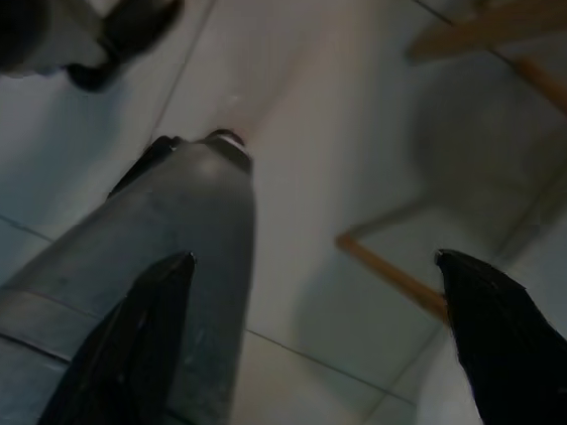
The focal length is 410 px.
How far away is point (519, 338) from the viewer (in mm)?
78

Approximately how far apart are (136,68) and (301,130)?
0.26 metres

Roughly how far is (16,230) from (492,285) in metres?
0.74

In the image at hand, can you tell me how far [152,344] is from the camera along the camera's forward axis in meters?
0.08

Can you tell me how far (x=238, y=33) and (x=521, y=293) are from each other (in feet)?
1.87

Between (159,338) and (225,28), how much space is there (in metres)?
0.57

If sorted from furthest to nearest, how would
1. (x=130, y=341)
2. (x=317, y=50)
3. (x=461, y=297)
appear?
(x=317, y=50)
(x=461, y=297)
(x=130, y=341)

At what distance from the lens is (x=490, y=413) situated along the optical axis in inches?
3.42

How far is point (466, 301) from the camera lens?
0.10 m

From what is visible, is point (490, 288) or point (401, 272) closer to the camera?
point (490, 288)

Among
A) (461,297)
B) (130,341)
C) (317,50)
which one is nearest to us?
(130,341)

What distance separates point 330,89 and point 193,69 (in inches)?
7.99

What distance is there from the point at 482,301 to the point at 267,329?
2.190 ft

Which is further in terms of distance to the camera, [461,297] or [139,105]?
[139,105]

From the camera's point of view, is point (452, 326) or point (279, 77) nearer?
point (452, 326)

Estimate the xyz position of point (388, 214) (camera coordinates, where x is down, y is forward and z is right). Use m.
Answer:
(0.002, 0.675, 0.174)

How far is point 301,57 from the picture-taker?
587mm

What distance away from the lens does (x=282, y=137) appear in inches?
24.27

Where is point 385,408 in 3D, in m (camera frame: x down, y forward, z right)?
(0.387, 0.812, 0.202)

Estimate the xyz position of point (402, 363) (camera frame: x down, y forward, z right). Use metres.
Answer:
(0.284, 0.776, 0.224)

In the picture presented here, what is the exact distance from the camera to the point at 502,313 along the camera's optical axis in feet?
0.28

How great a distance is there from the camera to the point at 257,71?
1.934 feet

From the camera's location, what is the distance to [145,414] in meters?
0.08
